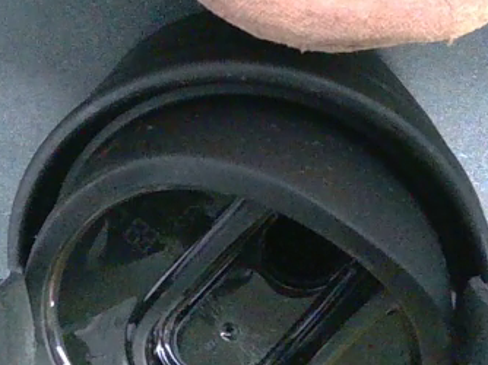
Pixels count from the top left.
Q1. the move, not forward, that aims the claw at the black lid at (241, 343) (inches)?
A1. Left by 0.0 inches, down by 0.4 inches.

